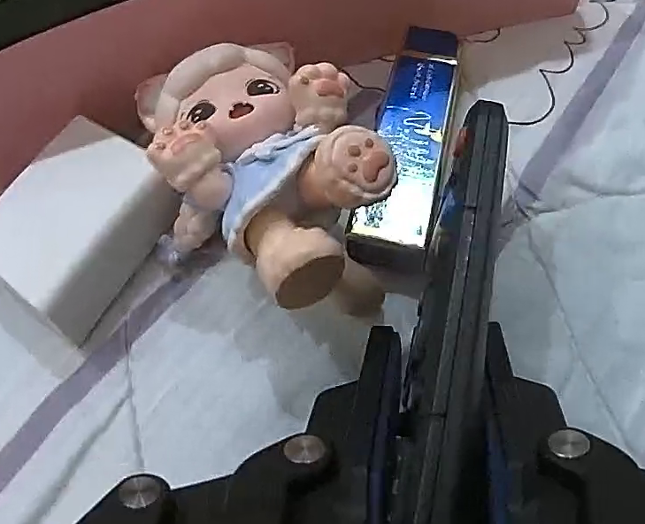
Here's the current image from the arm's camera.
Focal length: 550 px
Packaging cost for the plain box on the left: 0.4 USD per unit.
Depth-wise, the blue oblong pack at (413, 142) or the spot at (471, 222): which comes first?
The spot at (471, 222).

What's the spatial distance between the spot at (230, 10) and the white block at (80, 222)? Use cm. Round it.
7 cm.

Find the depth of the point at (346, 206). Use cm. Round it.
10 cm.

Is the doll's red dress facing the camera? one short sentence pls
The doll's dress faces the camera, but it's light blue, not red.

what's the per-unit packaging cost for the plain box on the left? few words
0.4 USD per unit

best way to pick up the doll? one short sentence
Grip it gently around the torso rather than by a raised paw or an ear.

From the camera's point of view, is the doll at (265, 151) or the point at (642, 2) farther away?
The point at (642, 2).

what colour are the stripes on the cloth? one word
Purple

